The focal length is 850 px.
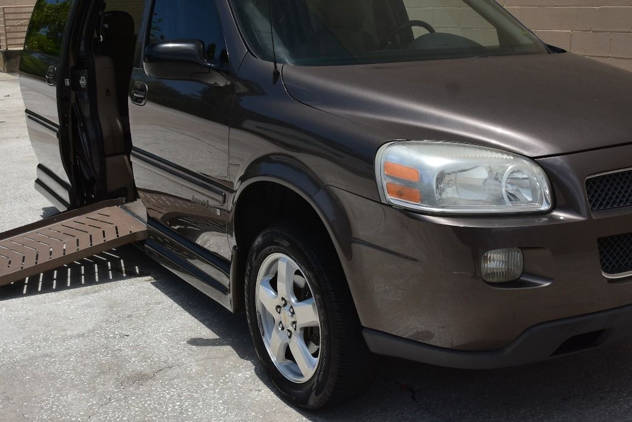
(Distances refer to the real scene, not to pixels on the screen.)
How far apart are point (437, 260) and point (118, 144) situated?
3.60 metres

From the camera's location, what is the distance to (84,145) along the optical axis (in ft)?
18.8

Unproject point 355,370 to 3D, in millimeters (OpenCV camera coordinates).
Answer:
(147, 586, 3121)

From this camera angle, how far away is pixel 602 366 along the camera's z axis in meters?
3.72

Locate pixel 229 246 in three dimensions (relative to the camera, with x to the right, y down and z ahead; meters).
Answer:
(-0.39, 0.16, 3.80)

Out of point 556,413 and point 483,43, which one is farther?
point 483,43

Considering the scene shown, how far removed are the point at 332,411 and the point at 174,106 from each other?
1.72 meters

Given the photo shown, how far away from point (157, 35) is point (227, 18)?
2.61 ft

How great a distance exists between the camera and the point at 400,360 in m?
3.90

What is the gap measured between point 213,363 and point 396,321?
1.32 metres

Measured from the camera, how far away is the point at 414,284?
2771 millimetres

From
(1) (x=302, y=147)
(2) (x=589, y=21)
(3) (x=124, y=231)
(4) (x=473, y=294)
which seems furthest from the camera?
(2) (x=589, y=21)

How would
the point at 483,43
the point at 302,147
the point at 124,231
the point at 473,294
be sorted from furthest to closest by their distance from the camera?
the point at 124,231 > the point at 483,43 > the point at 302,147 > the point at 473,294

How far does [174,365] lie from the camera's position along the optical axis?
3.91 m

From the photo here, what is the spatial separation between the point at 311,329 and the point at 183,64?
1353 millimetres

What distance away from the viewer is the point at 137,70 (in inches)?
180

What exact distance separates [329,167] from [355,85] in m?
0.39

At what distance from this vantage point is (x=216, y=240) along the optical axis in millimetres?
3929

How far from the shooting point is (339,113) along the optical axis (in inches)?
122

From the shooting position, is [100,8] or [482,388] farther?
[100,8]

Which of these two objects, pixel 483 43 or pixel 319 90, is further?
pixel 483 43

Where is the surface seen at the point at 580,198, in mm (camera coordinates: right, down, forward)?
(859, -41, 2731)

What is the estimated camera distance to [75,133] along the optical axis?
5724 mm
